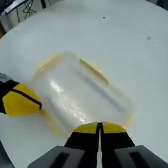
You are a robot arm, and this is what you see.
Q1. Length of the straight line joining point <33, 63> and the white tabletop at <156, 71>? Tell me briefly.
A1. 36.8 cm or so.

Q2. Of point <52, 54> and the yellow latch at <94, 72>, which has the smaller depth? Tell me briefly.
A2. The yellow latch at <94, 72> is closer.

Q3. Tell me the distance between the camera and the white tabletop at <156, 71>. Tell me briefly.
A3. Close to 22.8 cm.

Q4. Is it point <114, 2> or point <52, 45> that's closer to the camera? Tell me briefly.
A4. Point <52, 45> is closer.

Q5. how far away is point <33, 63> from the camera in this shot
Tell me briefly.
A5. It's roughly 29.6 cm from the lens.

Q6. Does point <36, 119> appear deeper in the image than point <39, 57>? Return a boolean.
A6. False

